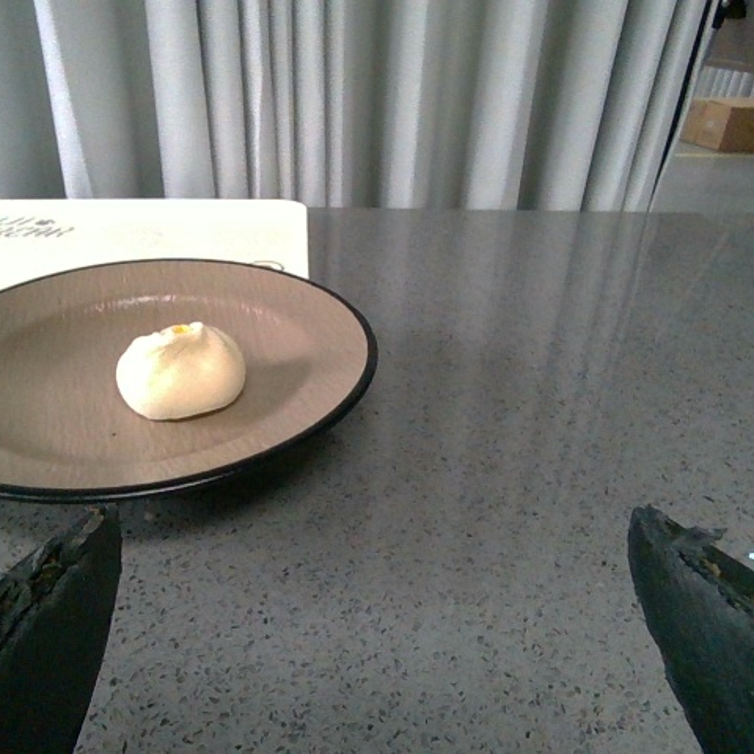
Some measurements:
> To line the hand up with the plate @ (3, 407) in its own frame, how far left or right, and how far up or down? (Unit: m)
Go 0.152 m to the left and 0.086 m down.
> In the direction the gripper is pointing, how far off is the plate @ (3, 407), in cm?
Close to 17.1 cm.
